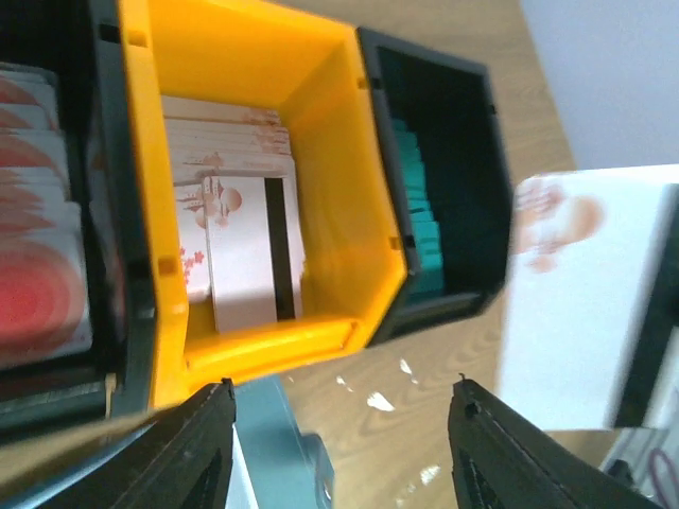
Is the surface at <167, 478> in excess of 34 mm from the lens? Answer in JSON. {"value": true}
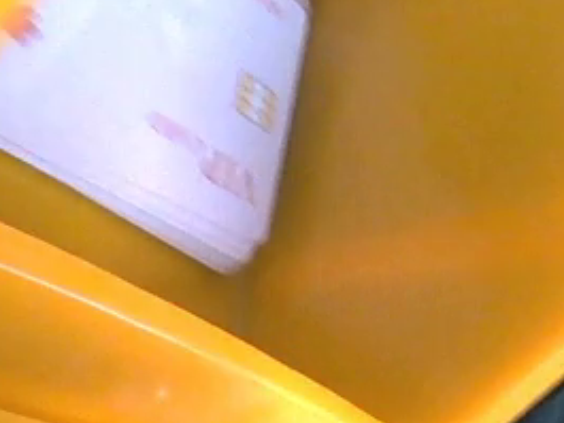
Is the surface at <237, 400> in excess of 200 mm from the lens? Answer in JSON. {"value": false}
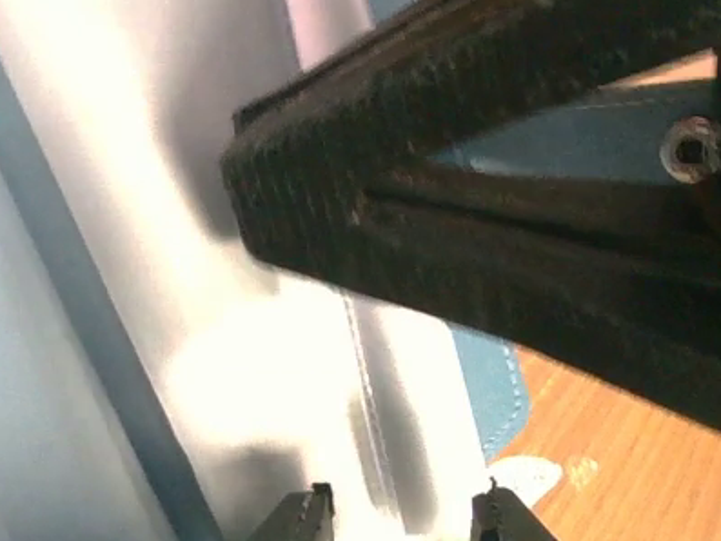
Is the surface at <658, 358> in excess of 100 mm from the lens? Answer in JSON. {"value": false}
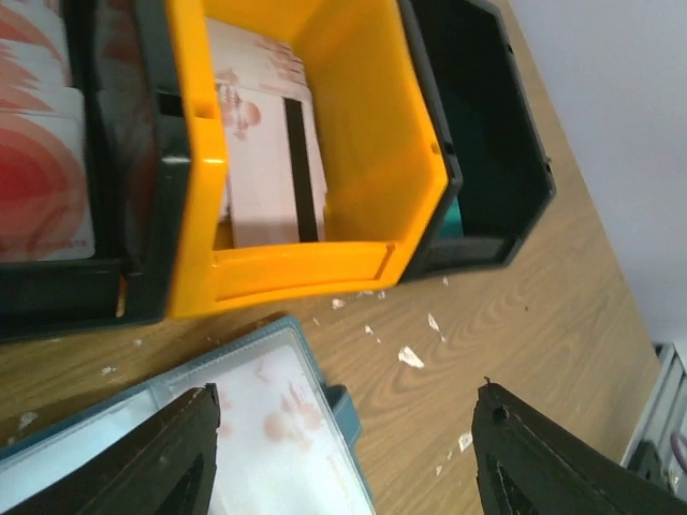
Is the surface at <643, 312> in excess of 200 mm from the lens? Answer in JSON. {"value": true}
